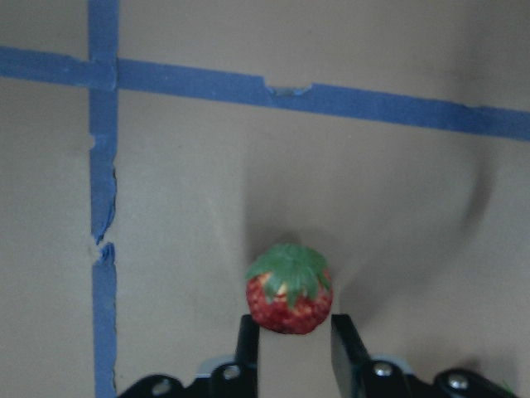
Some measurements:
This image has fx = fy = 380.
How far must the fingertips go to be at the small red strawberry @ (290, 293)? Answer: The fingertips are 3.3 cm from the small red strawberry @ (290, 293).
